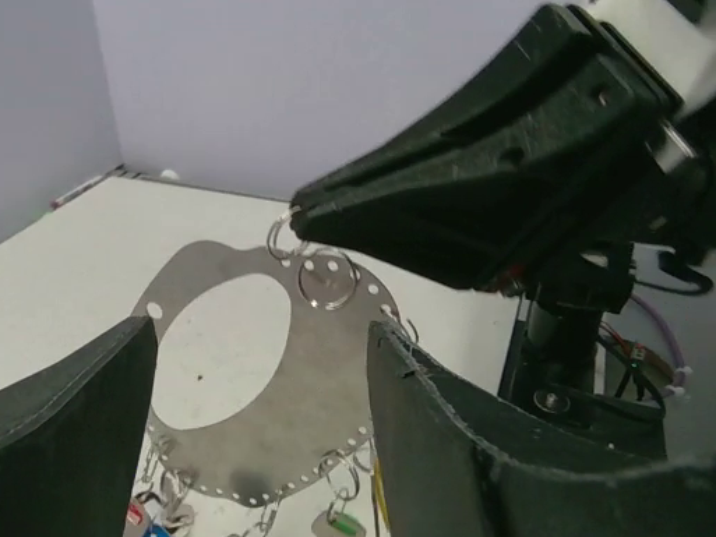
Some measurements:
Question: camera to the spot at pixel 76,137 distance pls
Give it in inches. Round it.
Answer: 38 in

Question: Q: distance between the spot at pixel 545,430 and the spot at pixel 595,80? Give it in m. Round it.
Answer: 0.16 m

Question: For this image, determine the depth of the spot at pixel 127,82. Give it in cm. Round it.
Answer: 101 cm

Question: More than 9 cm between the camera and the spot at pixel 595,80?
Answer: yes

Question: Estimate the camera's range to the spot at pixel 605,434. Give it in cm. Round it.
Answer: 55 cm

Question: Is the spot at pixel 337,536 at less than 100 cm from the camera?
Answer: yes

